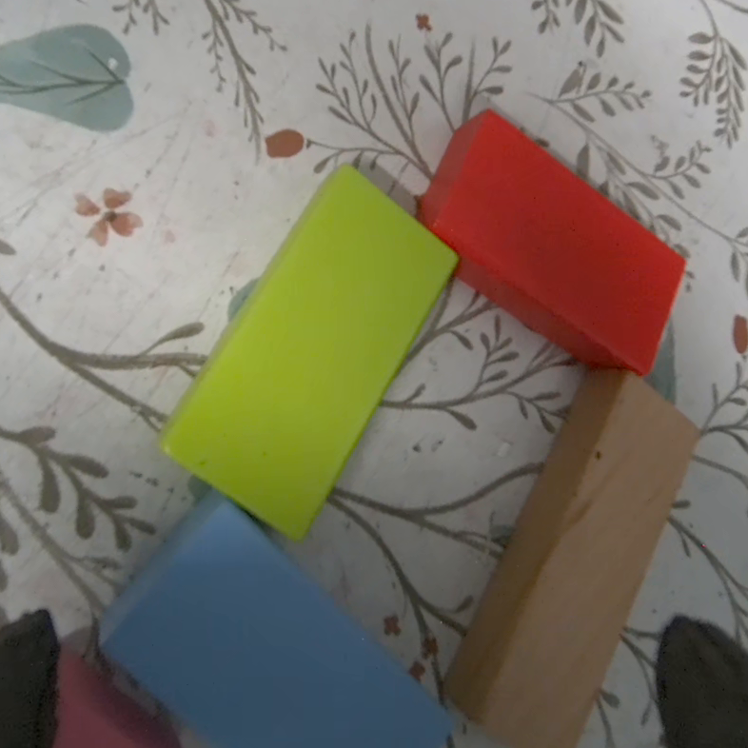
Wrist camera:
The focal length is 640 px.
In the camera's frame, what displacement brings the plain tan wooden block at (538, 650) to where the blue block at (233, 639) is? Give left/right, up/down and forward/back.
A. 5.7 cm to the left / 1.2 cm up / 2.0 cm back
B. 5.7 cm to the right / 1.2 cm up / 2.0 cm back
A.
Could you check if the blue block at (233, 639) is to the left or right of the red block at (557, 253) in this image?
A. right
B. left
B.
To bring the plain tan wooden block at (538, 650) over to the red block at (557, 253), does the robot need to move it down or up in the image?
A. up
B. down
A.
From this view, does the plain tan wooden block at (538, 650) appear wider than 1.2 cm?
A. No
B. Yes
B.
